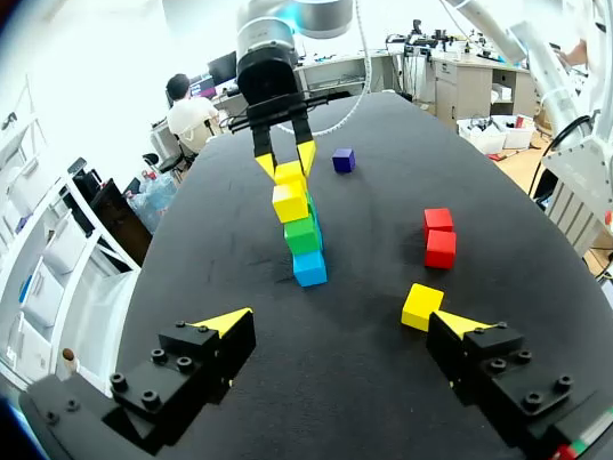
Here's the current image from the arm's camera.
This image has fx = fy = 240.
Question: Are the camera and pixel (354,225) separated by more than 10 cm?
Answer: Yes

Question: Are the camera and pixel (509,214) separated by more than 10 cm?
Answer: Yes

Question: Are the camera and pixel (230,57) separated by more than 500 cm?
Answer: No

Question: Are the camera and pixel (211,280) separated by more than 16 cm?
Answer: Yes

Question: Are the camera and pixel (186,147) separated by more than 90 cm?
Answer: Yes

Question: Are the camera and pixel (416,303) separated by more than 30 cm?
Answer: No

